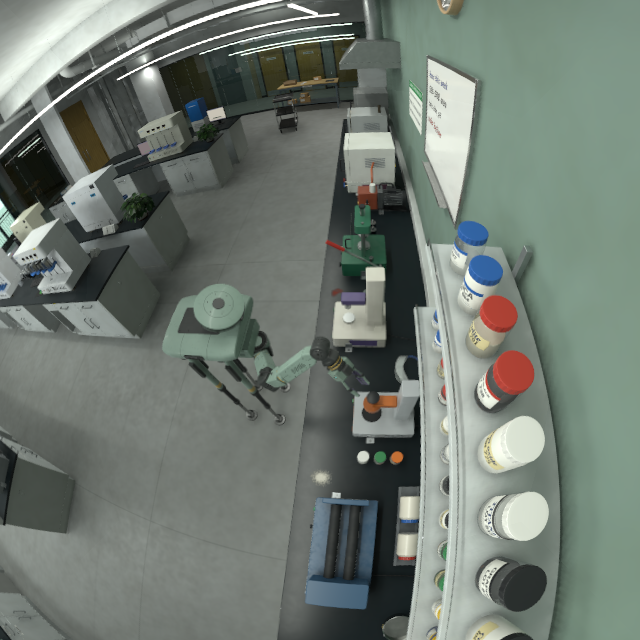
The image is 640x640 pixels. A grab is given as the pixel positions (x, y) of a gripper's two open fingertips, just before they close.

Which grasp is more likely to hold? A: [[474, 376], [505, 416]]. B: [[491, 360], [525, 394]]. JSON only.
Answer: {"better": "B", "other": "slips"}

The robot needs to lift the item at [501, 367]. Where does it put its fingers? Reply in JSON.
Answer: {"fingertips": [[492, 359], [524, 395]]}

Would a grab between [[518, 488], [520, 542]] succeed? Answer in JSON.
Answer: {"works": true}

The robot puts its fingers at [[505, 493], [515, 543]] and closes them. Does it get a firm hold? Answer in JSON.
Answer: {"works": true}

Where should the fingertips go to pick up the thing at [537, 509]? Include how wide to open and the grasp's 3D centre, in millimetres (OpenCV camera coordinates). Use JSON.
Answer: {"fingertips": [[514, 543], [522, 488]], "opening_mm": 90, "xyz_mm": [304, 300, 313]}

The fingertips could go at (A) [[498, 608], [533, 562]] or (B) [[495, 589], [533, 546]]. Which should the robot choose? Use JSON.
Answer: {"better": "A", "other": "finger_hits_object"}

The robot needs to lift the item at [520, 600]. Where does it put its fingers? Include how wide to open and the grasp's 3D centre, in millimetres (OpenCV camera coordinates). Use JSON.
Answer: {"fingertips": [[500, 609], [531, 560]], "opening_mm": 90, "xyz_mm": [294, 397, 247]}

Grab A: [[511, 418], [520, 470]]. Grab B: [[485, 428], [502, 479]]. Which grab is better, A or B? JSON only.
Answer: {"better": "A", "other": "slips"}

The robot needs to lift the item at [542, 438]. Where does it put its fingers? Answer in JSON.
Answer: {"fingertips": [[506, 419], [524, 467]]}

